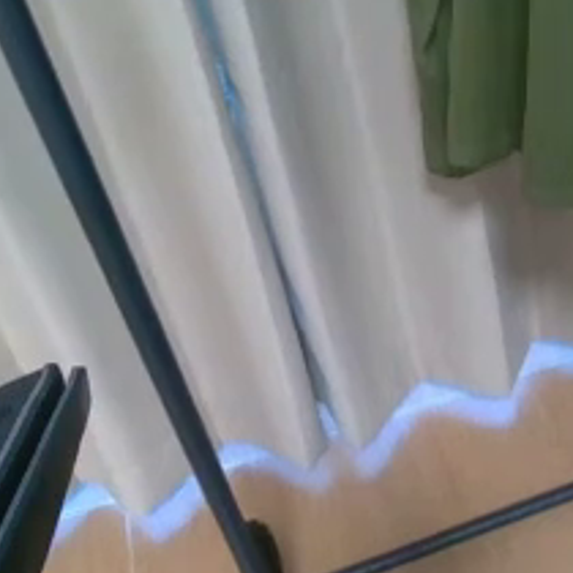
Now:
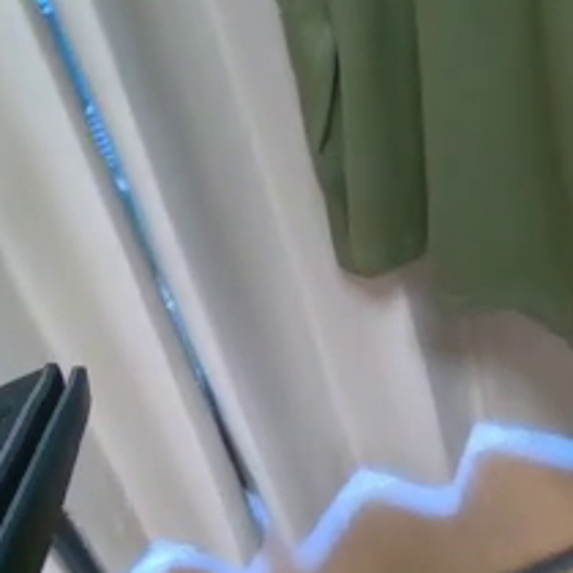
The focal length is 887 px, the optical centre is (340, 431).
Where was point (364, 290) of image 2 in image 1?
[445, 200]
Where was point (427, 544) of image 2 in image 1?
[485, 456]
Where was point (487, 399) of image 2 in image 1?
[544, 320]
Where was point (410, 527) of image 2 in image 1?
[469, 436]
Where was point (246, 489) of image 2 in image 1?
[318, 399]
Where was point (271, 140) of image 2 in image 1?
[364, 49]
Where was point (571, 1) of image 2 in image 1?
out of view
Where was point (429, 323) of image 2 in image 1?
[501, 239]
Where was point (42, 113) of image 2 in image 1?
[159, 9]
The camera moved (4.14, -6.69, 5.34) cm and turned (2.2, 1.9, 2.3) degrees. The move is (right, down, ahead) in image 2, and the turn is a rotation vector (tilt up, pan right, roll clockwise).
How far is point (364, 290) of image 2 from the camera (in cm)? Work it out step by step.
Same point in image 1: (445, 200)
Lens distortion: small
Corrected for the turn = (445, 200) rotated by (-2.2, -1.9, -2.3) degrees = (406, 233)
Disparity in y = 233 - 290 = -57 px
Pixels from centre = 233 - 431 = -198 px
Depth = (focal length × move down - pixels from centre × move ahead) / disparity = (887 × (-6.69) - (-198) × 5.34) / (-57) = (-5934.03 - (-1057.32)) / (-57) = -4876.71 / (-57) = 85.6 cm
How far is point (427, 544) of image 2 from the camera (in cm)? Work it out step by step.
Same point in image 1: (485, 456)
Lens distortion: small
Corrected for the turn = (485, 456) rotated by (-2.2, -1.9, -2.3) degrees = (457, 485)
Disparity in y = 485 - 544 = -59 px
Pixels from centre = 485 - 431 = 54 px
Depth = (focal length × move down - pixels from centre × move ahead) / disparity = (887 × (-6.69) - 54 × 5.34) / (-59) = (-5934.03 - 288.36) / (-59) = -6222.39 / (-59) = 105.5 cm
